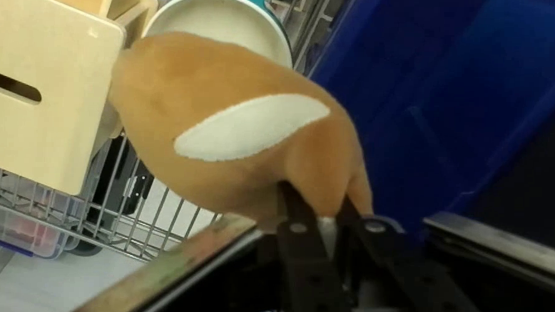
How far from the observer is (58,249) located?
107.6cm

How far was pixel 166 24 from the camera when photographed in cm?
37.6

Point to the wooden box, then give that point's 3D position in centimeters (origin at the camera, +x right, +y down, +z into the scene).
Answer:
(22, 49), at (-17.8, -7.5, 30.6)

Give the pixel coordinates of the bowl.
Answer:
[234, 19]

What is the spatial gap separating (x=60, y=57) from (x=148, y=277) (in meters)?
0.259

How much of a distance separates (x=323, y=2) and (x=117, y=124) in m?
0.414

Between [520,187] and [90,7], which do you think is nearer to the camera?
[520,187]

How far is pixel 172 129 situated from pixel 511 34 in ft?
0.973

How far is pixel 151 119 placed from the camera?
0.514ft

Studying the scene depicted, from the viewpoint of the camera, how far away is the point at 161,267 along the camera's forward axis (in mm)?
106

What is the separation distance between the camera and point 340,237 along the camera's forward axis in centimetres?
14.1

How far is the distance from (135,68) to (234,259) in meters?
0.086

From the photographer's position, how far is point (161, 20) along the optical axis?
0.360 m

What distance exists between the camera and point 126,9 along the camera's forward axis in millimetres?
350

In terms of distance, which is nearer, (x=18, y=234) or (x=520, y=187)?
(x=520, y=187)

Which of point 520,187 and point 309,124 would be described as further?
point 520,187

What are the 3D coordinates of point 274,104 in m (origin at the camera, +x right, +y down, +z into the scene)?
(-0.001, -0.017, 0.153)

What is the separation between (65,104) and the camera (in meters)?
0.326

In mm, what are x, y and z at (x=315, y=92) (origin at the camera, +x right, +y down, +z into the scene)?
(13, -22, 159)
